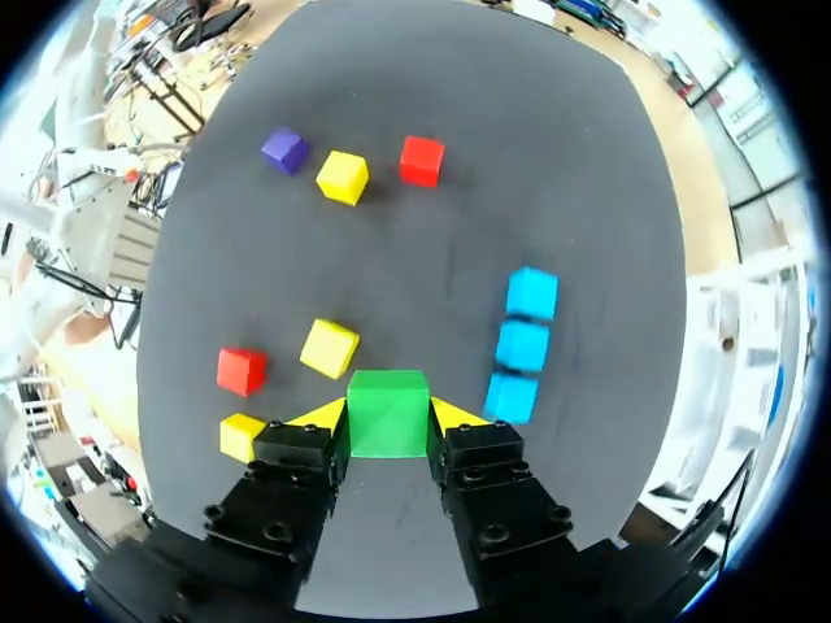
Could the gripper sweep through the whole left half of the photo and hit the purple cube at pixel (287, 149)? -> yes
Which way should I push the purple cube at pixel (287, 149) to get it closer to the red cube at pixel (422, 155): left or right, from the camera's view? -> right
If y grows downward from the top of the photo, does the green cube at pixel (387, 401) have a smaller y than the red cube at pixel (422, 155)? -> no
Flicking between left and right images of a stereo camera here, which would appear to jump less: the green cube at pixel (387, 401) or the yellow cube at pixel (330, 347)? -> the yellow cube
